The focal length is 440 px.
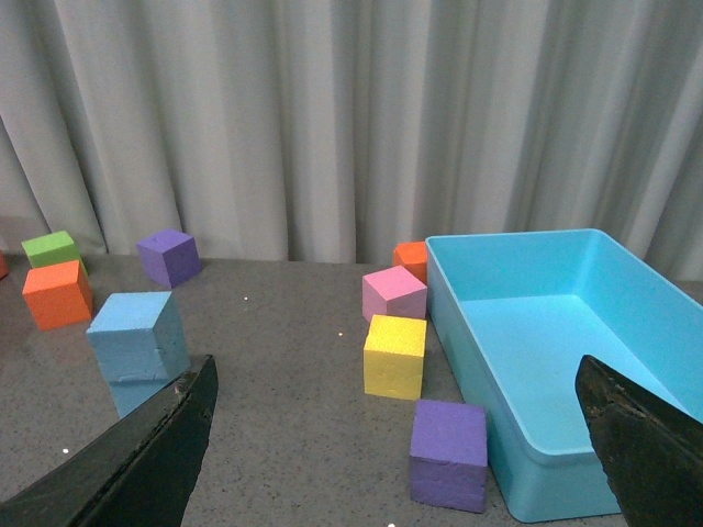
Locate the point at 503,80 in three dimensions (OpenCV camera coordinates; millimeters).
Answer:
(201, -250, 576)

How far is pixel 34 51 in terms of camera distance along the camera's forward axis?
0.572 meters

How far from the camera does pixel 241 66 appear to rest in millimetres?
559

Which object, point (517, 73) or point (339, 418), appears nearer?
point (339, 418)

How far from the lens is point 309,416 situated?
435 millimetres

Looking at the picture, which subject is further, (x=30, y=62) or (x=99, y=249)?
(x=99, y=249)

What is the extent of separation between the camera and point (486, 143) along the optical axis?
2.072 ft

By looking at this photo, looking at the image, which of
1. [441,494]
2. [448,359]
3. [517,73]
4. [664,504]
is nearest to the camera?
[664,504]

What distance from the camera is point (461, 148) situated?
670 mm

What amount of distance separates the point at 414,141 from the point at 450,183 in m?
0.115

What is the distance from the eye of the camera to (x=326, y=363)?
498 mm

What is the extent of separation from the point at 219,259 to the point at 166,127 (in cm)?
21.3

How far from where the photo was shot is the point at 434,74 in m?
0.578

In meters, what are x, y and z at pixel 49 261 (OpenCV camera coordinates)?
(-0.436, -0.010, 0.626)

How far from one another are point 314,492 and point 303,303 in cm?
27.8

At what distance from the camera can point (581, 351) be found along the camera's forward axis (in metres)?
0.507

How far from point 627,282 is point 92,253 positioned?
79.3 centimetres
